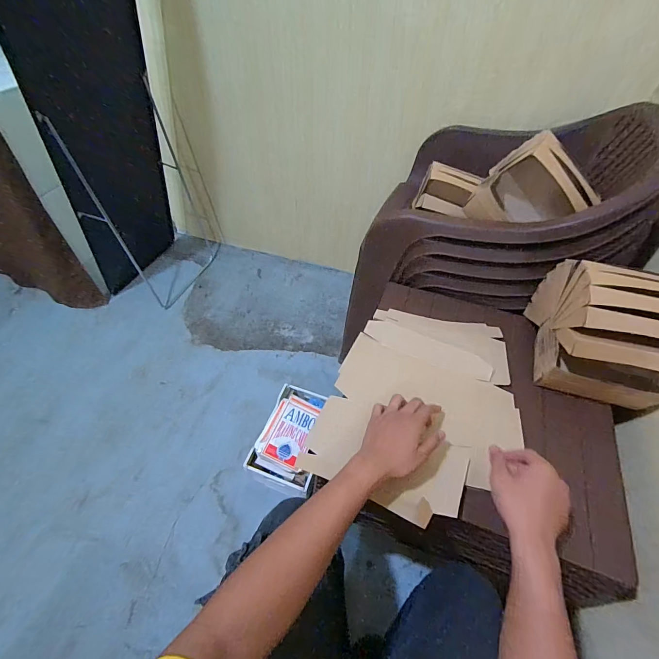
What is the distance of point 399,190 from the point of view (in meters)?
1.109

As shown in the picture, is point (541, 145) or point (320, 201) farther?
point (320, 201)

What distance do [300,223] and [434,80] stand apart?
2.706ft

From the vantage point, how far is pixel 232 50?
1.286 m

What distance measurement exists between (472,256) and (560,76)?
0.726m

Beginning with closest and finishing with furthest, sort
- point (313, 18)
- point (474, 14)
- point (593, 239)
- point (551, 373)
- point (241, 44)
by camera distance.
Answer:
1. point (551, 373)
2. point (593, 239)
3. point (474, 14)
4. point (313, 18)
5. point (241, 44)

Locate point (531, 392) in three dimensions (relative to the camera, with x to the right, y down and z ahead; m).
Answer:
(0.355, 0.112, 0.610)

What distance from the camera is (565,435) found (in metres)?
0.562

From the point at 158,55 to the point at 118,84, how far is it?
189mm

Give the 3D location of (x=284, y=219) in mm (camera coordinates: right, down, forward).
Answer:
(-227, -557, 1756)

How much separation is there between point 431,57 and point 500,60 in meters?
0.207

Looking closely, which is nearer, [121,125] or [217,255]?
[121,125]

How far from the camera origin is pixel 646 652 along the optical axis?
0.472 metres

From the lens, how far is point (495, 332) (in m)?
0.707

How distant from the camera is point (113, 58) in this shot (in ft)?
3.912

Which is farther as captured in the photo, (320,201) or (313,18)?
(320,201)

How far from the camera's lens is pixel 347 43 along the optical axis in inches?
46.00

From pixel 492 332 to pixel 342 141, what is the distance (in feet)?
3.532

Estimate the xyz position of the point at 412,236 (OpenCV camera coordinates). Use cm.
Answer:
(18.6, -21.0, 78.0)

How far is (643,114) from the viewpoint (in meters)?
0.756

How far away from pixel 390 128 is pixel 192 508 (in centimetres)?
145.5

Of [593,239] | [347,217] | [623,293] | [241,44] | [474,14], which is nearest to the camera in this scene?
[623,293]

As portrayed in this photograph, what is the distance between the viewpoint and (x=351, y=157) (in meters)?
1.431
